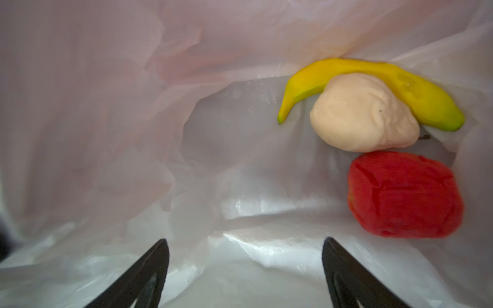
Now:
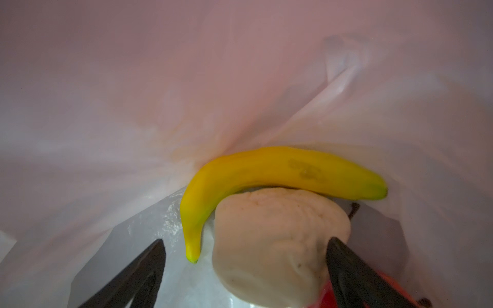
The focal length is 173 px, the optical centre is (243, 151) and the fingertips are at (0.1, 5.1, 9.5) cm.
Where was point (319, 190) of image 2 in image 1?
[411, 103]
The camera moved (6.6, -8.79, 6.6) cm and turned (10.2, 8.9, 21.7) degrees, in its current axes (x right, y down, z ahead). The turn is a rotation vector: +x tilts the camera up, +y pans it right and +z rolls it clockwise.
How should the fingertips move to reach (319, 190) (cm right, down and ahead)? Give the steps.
Same point in image 1: (411, 103)
Lens distortion: small
Corrected for the turn = (411, 103) rotated by (-10.2, -8.9, -21.7) degrees = (340, 94)
Shift in y = 94 - 190 = -96 px
Pixels from centre = 94 - 151 = -57 px
Depth = (focal length × move down - pixels from centre × move ahead) / shift = (173 × (-8.79) - (-57) × 6.6) / (-96) = (-1520.67 - (-376.2)) / (-96) = -1144.47 / (-96) = 11.9 cm
Right of the camera ≈ 5.2 cm
Down from the camera ≈ 2.5 cm
Offset = (right, down, depth) - fingertips = (5.2, 2.5, 11.9) - (0.1, 5.1, 9.5) = (5.1, -2.6, 2.4) cm
Would closing now pinch that exact spot? no
